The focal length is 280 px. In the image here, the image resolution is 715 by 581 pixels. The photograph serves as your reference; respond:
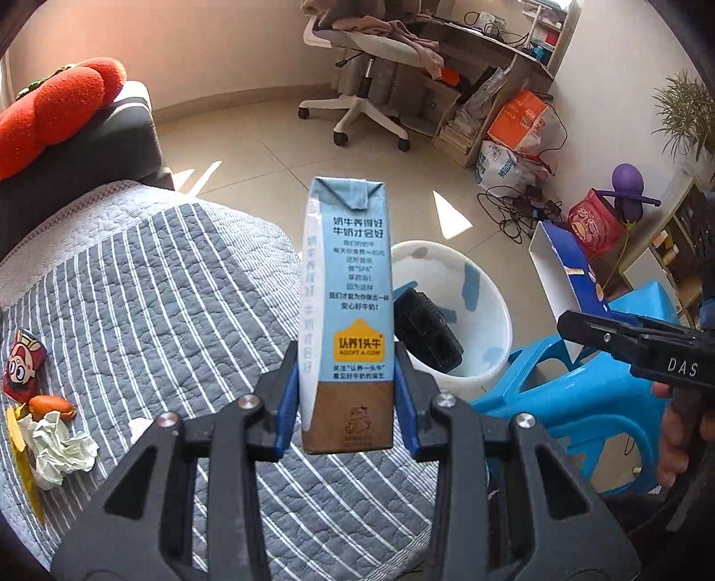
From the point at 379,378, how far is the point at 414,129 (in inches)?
64.18

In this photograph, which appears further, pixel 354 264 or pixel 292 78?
pixel 292 78

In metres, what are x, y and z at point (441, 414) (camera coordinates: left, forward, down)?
(-0.028, 0.071, 0.039)

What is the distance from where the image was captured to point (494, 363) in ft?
0.855

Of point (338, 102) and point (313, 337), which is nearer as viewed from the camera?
point (313, 337)

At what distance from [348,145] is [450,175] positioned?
1.592 ft

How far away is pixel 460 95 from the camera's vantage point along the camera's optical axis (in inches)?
42.91

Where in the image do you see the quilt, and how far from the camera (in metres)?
(156,290), 0.259 metres

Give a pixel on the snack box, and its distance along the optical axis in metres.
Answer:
(566, 264), 0.137 metres

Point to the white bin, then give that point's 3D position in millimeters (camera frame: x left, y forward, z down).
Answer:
(487, 313), at (-188, 328, 43)

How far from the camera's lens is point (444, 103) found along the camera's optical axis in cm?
137.7

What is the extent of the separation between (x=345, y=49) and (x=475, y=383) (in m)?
1.747

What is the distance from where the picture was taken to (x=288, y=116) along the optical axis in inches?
46.84

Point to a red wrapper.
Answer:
[22, 365]

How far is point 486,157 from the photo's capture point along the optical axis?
3.646 feet

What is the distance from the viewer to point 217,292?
276 mm

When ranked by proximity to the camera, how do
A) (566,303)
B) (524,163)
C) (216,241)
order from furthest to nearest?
(524,163) → (216,241) → (566,303)

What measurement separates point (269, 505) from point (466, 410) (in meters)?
0.206

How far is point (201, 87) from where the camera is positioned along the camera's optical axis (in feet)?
3.355

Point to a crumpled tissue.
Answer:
(63, 448)

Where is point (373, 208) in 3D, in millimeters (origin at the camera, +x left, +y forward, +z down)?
(-13, 117, -32)

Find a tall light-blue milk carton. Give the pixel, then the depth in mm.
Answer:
(348, 303), 102 mm

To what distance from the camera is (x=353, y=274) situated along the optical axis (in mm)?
106
